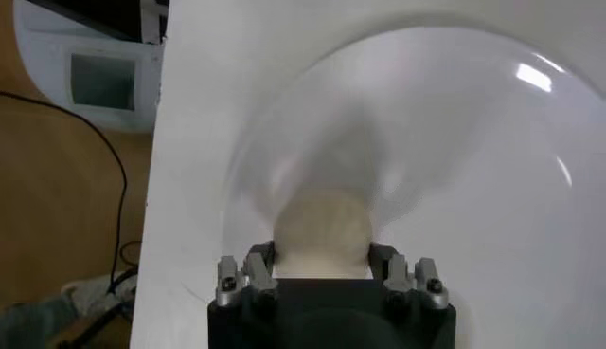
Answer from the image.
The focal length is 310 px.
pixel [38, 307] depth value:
950mm.
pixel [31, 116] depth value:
1041mm.
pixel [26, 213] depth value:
1062mm.
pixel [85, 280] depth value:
1050mm.
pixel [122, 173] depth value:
1029mm.
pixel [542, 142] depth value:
236mm.
